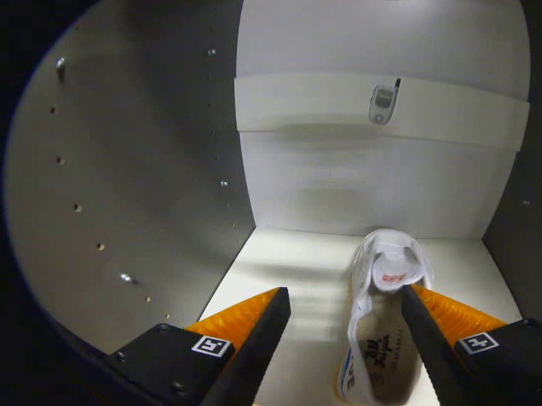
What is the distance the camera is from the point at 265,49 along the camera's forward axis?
19.5cm

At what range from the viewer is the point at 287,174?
0.275m

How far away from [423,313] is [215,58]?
0.277m

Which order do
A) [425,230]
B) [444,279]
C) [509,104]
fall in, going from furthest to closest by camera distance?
[425,230] → [444,279] → [509,104]

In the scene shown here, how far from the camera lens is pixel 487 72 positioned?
0.121m

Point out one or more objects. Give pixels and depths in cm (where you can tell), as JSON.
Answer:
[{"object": "white shoe", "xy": [379, 341]}, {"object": "shoe cabinet", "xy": [379, 189], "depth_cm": 24.8}]

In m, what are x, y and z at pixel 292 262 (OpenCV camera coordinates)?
(0.023, 0.083, 0.280)

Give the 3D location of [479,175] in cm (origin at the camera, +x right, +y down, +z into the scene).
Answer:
(23.5, -3.5, 18.9)

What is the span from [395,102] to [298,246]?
0.228 m

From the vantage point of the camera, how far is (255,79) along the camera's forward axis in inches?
8.55

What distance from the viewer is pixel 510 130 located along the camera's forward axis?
0.141 m

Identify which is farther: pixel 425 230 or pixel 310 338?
pixel 425 230

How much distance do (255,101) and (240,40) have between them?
8.5 cm

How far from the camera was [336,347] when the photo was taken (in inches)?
6.86

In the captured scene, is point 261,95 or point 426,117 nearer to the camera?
point 426,117

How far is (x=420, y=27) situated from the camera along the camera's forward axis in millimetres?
127

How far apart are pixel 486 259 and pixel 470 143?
0.610 ft

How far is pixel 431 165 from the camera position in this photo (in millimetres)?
207
